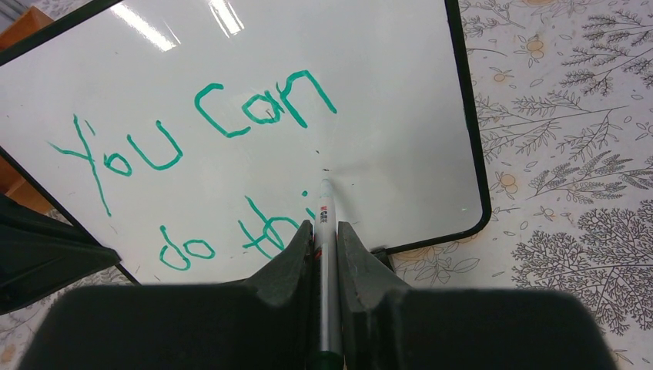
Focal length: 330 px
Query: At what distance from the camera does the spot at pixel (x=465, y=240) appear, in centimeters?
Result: 25.8 cm
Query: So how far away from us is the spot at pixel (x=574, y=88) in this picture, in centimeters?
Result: 27.0 cm
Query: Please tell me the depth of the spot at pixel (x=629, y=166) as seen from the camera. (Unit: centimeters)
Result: 23.9 cm
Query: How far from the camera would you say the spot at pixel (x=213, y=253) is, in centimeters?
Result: 26.3 cm
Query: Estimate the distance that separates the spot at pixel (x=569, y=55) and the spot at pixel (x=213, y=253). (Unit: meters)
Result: 0.339 m
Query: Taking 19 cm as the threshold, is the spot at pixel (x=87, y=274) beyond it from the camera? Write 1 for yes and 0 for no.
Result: 1
